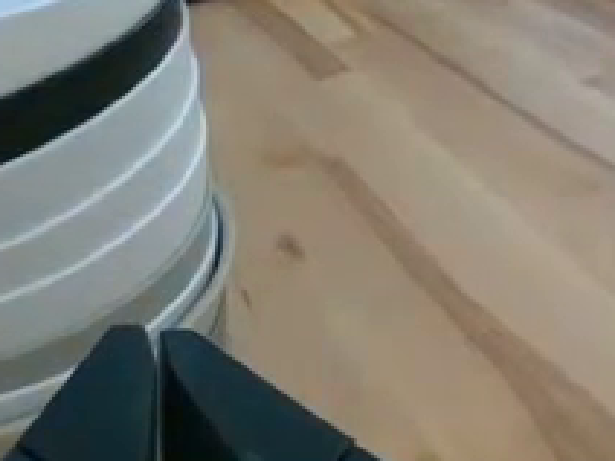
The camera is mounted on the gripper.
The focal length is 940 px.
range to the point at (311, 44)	61 centimetres
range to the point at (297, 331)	36 centimetres
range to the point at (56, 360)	22 centimetres
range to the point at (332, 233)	42 centimetres
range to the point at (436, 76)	54 centimetres
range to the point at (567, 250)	39 centimetres
